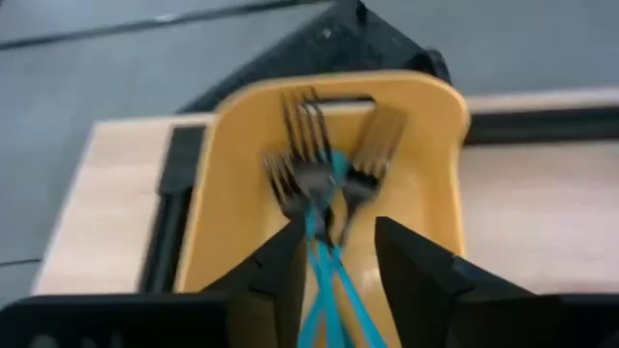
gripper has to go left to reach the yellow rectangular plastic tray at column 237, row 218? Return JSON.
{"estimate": true}

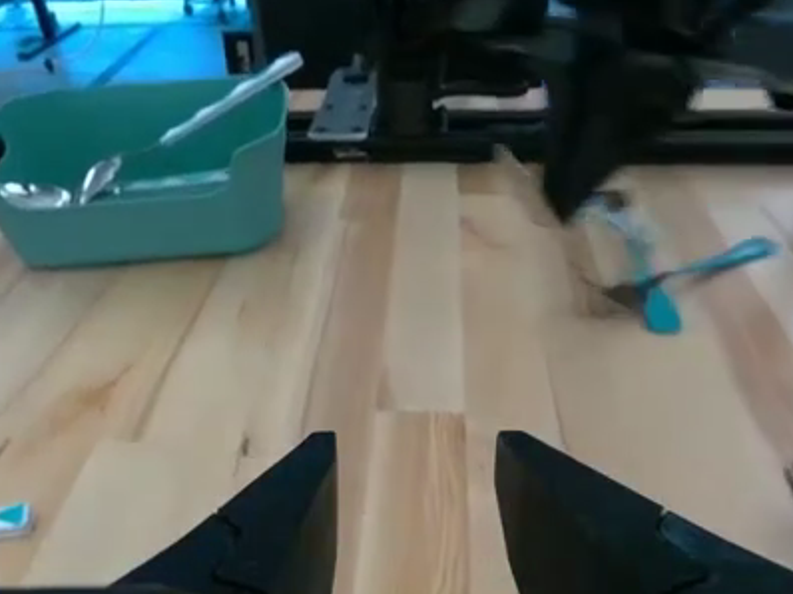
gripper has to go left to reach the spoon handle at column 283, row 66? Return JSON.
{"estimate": true}

